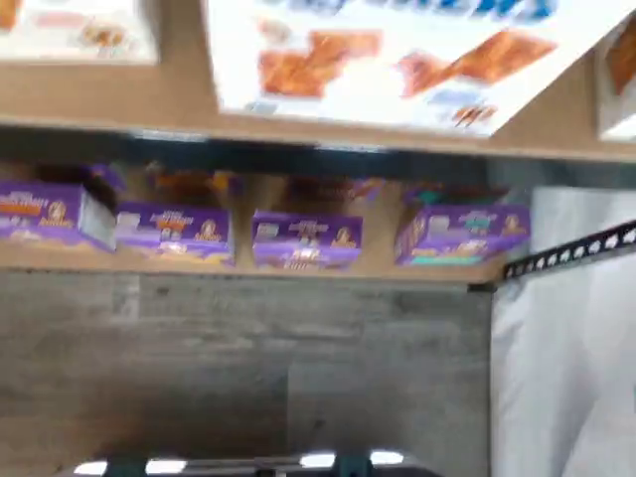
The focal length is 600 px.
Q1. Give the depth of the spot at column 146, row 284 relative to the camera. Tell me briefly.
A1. Depth: 99.9 centimeters.

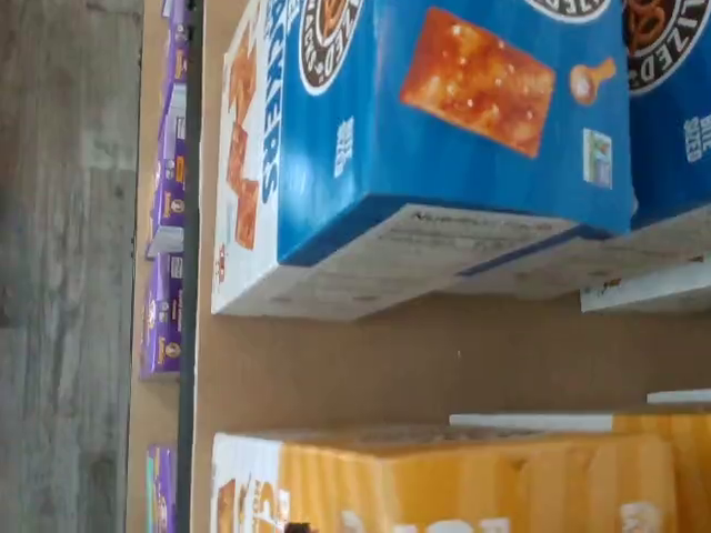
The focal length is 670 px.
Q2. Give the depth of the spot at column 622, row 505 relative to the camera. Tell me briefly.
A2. Depth: 13.8 centimeters.

